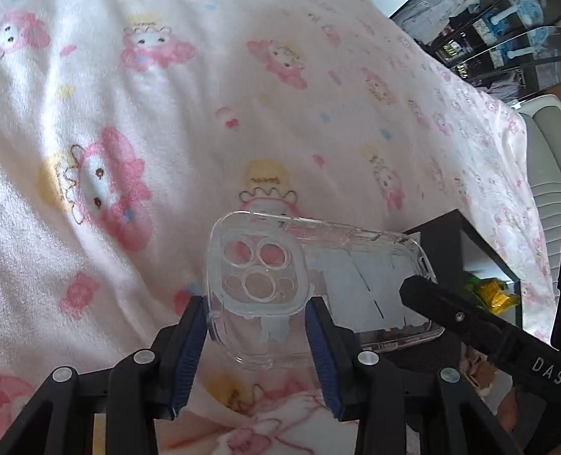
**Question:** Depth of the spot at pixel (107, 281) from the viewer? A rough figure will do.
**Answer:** 15 cm

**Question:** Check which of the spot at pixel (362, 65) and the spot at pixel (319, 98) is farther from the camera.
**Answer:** the spot at pixel (362, 65)

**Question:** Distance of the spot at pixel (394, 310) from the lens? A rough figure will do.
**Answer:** 16 cm

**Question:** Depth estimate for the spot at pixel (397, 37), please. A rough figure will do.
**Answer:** 72 cm

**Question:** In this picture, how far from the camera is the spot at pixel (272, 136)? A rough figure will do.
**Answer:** 27 cm

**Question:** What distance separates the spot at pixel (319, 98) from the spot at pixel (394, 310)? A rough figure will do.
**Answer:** 28 cm

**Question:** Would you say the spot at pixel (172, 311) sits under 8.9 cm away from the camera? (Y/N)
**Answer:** N

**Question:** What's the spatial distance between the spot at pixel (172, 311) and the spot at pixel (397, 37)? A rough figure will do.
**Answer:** 99 cm

